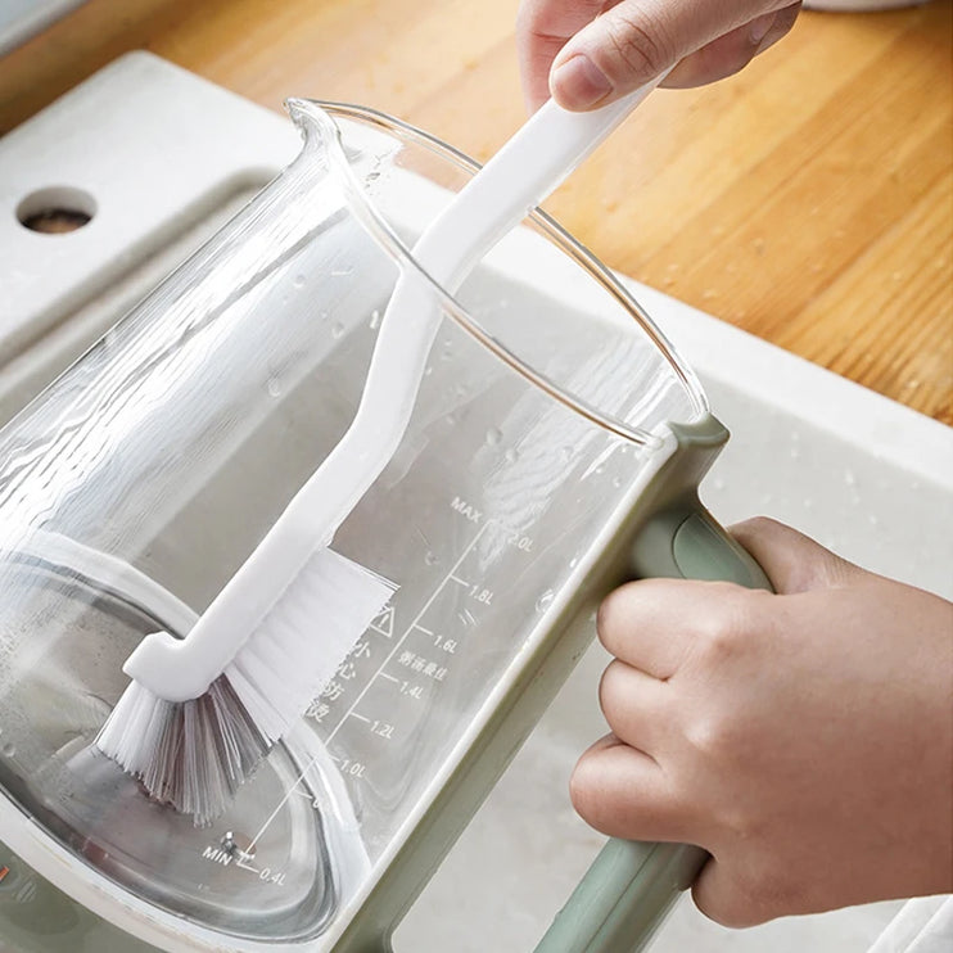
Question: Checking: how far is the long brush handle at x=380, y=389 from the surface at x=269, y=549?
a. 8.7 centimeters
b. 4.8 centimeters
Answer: b.

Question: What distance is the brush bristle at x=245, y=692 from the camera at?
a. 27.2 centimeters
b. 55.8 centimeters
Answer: b.

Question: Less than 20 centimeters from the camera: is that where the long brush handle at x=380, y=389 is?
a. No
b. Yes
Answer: a.

